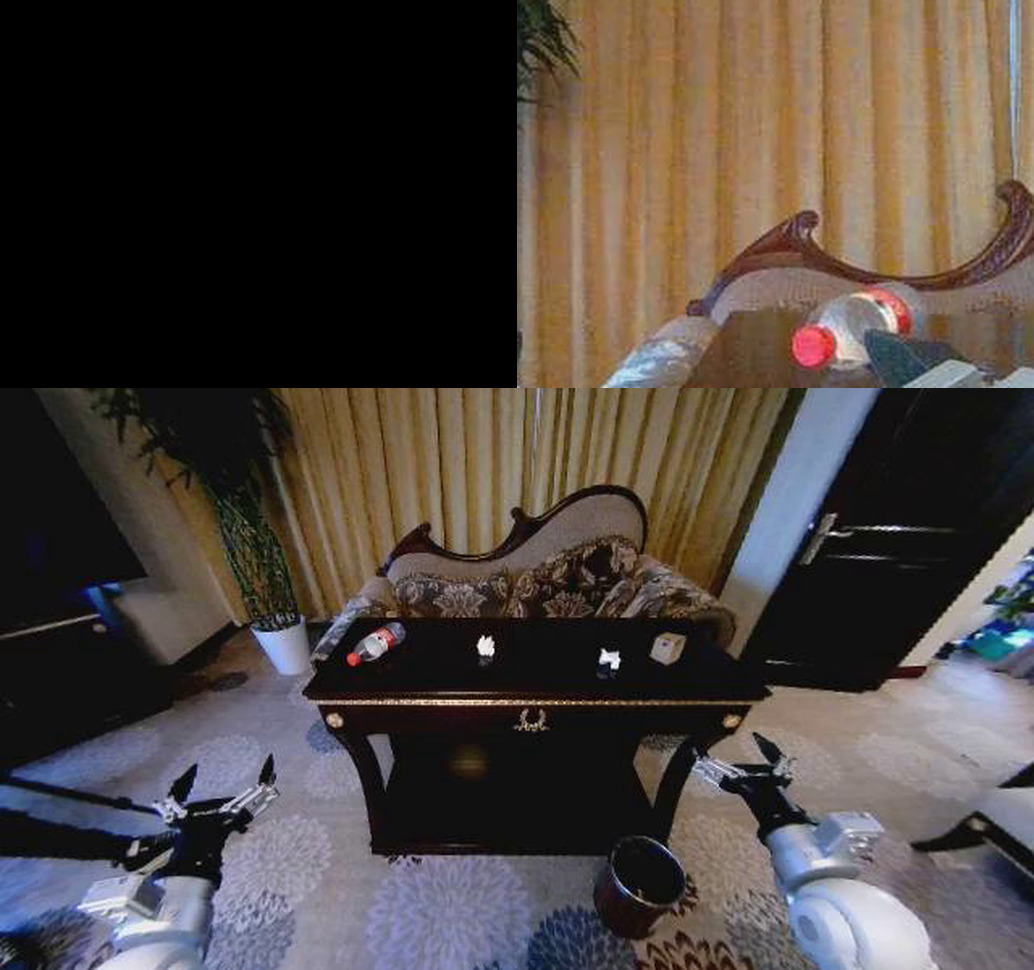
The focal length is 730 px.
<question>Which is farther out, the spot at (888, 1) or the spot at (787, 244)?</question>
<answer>spot at (888, 1)</answer>
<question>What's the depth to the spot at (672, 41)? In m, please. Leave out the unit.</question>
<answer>2.63</answer>
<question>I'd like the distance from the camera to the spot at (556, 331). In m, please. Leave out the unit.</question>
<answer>2.64</answer>
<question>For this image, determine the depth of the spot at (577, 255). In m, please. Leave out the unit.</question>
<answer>2.61</answer>
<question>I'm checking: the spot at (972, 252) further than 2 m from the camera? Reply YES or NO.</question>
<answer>YES.</answer>
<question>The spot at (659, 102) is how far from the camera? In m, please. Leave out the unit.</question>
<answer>2.63</answer>
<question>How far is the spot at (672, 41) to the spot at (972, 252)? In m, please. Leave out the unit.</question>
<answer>1.27</answer>
